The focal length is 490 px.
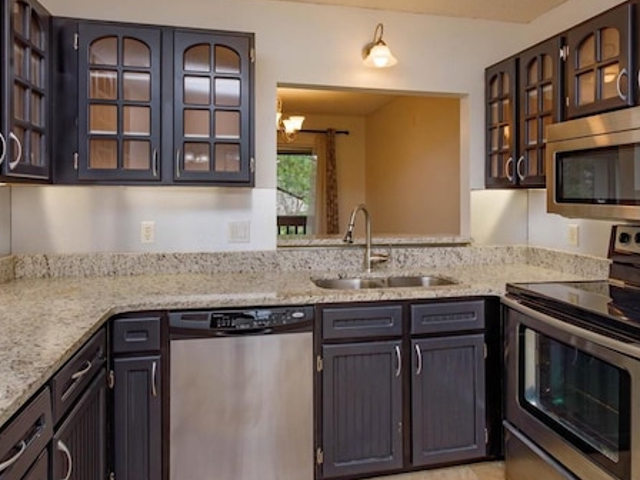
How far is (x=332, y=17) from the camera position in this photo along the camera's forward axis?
2679mm

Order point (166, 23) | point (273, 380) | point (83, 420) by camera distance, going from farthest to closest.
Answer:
point (166, 23), point (273, 380), point (83, 420)

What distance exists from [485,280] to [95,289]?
178cm

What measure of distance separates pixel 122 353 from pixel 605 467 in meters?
1.72

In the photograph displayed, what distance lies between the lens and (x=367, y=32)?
273cm

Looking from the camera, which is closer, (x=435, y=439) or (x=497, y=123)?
(x=435, y=439)

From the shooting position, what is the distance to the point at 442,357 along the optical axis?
2195mm

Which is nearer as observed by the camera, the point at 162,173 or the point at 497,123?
the point at 162,173

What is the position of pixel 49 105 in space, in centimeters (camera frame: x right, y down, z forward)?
(-113, -57, 205)

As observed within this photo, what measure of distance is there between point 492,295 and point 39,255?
7.07 feet

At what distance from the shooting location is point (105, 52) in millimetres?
2131

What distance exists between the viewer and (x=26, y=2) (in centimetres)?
180

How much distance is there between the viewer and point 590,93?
2.02 m

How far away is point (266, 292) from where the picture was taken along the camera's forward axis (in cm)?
206

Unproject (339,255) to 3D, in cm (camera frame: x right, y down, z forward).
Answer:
(10, 8, 270)

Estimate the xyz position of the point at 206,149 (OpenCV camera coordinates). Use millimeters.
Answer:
(-517, -414, 2235)

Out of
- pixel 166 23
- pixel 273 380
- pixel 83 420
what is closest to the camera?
pixel 83 420

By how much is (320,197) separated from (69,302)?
4955mm

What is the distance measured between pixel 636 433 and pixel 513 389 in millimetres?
652

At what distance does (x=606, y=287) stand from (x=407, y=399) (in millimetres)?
952

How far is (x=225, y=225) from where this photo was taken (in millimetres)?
2604

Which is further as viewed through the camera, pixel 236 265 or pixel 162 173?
pixel 236 265

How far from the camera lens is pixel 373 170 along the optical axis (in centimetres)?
650
